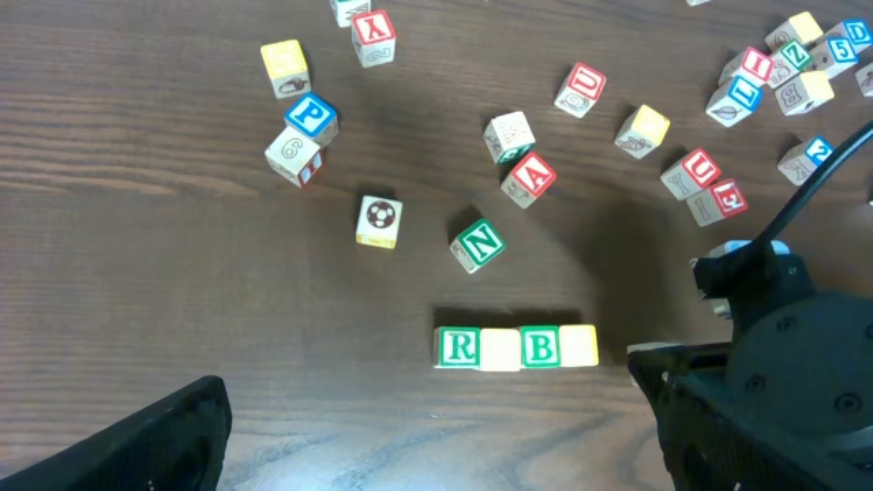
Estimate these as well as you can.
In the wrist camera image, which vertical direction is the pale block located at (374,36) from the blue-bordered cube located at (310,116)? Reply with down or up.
up
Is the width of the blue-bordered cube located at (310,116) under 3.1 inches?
Yes
